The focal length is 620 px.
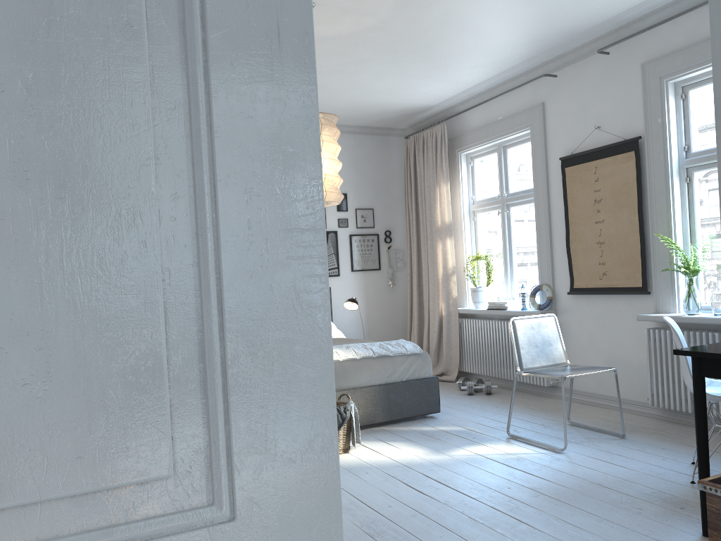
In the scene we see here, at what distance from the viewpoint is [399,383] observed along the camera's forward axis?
4734mm

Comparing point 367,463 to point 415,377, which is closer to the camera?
point 367,463

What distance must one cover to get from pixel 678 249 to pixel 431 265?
284 centimetres

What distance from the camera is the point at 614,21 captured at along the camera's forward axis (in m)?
4.39

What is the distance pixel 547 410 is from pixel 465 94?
3033 millimetres

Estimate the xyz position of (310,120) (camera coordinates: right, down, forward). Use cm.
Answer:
(-6, -18, 70)

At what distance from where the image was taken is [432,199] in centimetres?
649

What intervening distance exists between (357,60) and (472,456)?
307 centimetres

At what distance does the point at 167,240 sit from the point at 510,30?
4.37 metres

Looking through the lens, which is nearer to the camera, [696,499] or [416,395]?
[696,499]

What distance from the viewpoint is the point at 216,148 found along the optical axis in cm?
65

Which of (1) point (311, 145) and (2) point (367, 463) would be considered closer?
(1) point (311, 145)

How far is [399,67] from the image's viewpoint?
5.11 meters

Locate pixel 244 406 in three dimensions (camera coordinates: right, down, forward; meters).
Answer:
(-0.12, 0.13, 0.66)

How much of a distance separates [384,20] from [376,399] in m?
2.65

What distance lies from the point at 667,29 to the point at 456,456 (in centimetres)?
321

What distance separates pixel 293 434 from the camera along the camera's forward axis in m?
0.68

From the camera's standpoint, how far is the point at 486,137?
19.8 feet

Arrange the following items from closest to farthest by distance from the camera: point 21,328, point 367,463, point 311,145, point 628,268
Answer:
point 21,328, point 311,145, point 367,463, point 628,268

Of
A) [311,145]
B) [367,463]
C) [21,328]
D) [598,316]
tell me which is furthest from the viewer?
[598,316]

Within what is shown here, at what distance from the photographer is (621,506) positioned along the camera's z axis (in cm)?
289

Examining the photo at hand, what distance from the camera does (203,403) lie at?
0.65 metres

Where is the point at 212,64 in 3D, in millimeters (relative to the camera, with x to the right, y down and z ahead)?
(-154, -227, 651)
